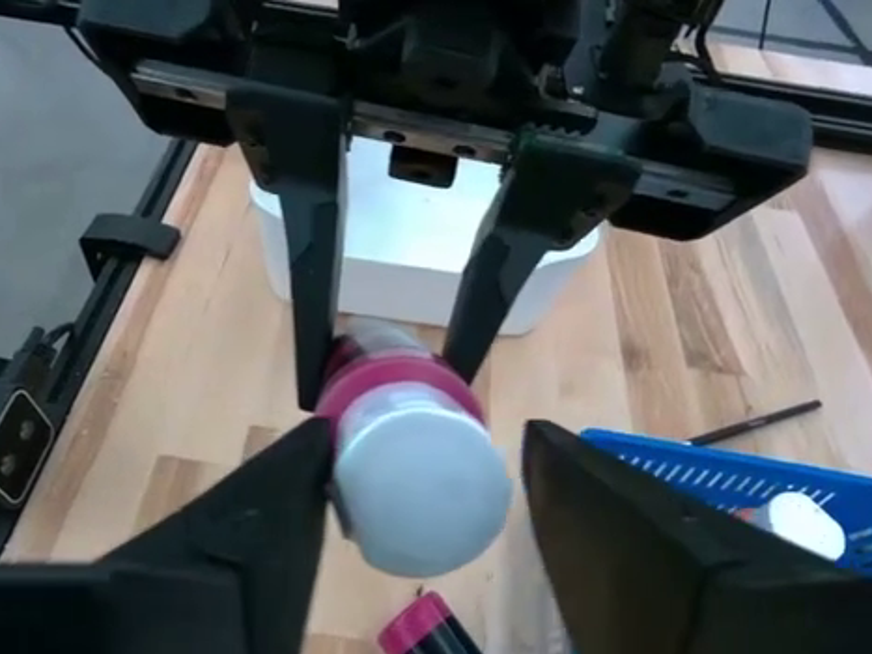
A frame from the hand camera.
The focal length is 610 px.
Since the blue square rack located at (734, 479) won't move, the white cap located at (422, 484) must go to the right in the image to meet it.
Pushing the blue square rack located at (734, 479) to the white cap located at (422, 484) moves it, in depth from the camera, closer
